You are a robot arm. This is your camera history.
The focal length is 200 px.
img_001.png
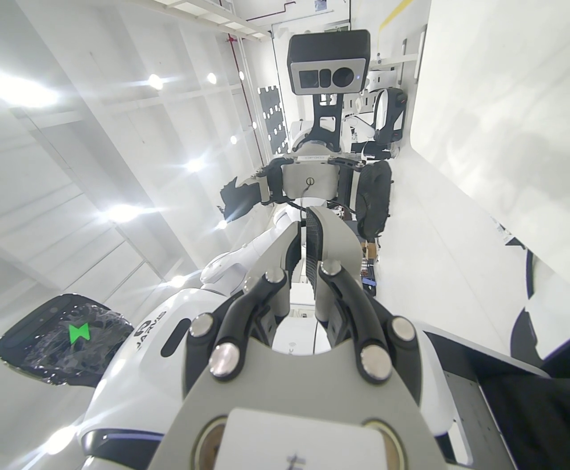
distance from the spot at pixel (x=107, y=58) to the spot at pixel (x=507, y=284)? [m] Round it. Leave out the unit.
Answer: 5.5
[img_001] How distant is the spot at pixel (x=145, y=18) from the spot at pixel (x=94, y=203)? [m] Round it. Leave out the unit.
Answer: 3.5
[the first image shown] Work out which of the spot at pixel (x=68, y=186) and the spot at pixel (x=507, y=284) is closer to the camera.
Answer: spot at pixel (x=507, y=284)
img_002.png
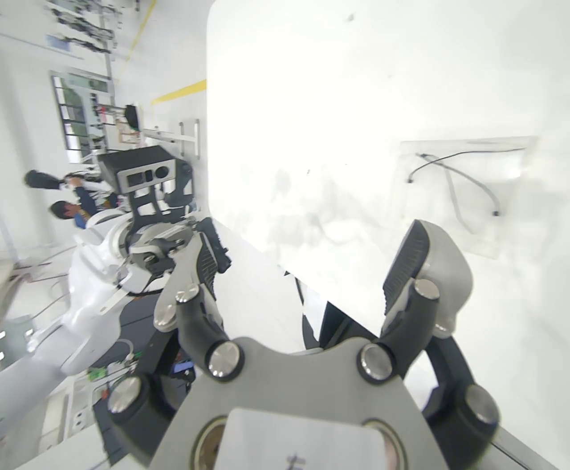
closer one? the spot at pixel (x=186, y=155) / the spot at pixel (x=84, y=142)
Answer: spot at pixel (x=186, y=155)
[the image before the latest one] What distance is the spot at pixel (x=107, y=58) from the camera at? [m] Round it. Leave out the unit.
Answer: 3.1
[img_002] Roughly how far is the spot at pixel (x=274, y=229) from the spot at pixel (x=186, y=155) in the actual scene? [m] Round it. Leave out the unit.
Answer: 3.1
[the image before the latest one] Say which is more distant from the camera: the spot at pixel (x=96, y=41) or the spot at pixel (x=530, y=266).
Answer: spot at pixel (x=96, y=41)
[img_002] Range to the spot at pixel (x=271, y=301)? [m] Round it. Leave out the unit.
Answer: 1.7
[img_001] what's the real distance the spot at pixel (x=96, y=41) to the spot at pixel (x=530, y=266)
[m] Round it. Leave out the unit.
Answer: 5.5
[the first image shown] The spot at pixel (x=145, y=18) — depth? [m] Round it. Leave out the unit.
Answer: 3.6
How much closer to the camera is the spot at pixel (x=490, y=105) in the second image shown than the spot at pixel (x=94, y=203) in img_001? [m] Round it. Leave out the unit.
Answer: 3.0
